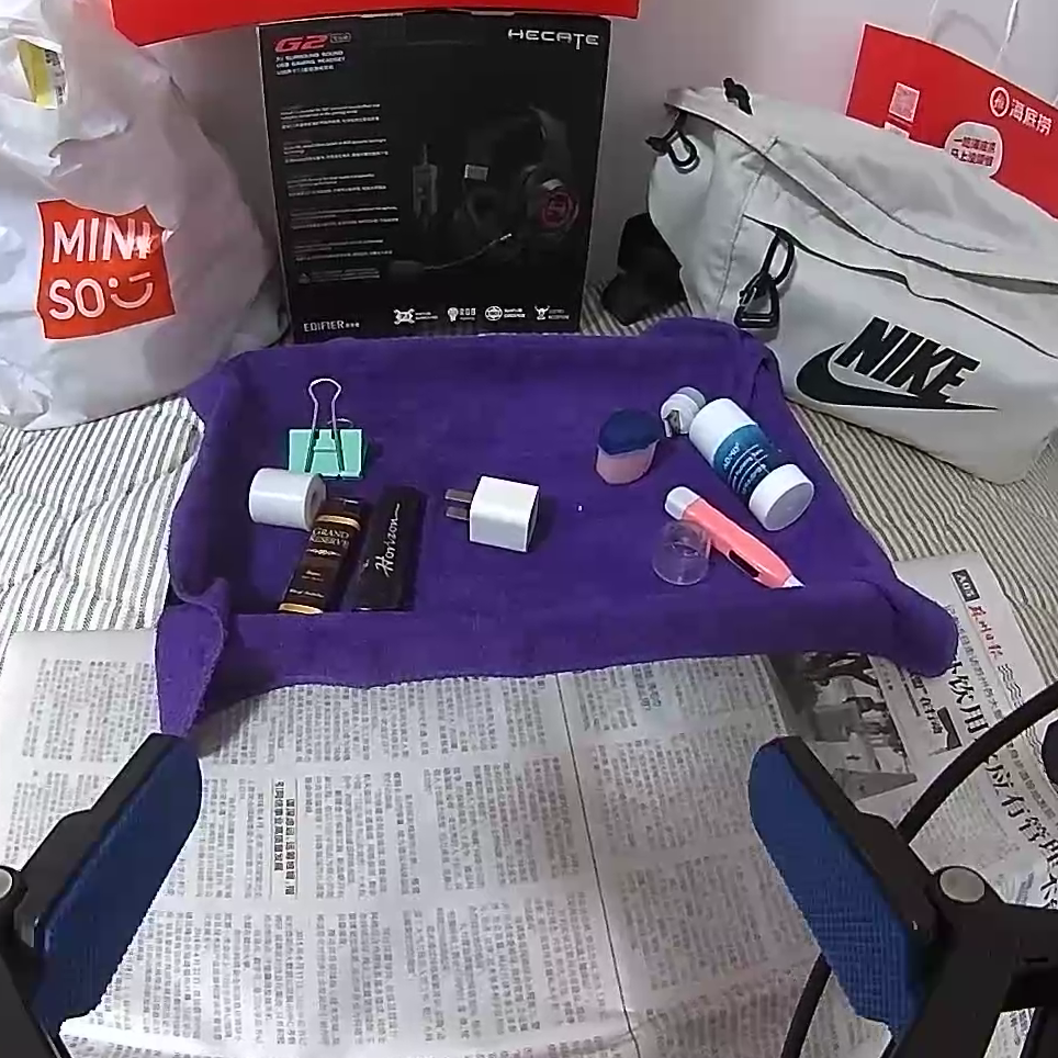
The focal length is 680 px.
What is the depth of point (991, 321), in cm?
31.7
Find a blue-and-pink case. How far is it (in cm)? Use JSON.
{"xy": [626, 448], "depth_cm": 33.9}
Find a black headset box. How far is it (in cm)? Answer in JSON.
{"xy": [437, 173], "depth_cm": 37.2}
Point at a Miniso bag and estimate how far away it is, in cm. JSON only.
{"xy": [80, 228], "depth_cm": 29.7}
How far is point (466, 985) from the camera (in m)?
0.201
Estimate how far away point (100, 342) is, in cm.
34.6
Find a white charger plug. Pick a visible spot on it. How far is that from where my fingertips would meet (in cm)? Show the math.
Where the fingertips would meet: pixel (472, 729), depth ≈ 13.1 cm
White charger plug: pixel (503, 514), depth ≈ 31.1 cm
Ahead = object depth − fingertip depth = 31.1 − 13.1 = 18.0 cm
Right of the fingertips ≈ 1.4 cm
Down from the fingertips ≈ -5.3 cm
Total distance = √(ahead² + right² + down²) = √(18.0² + 1.4² + (-5.3)²) = 18.8 cm
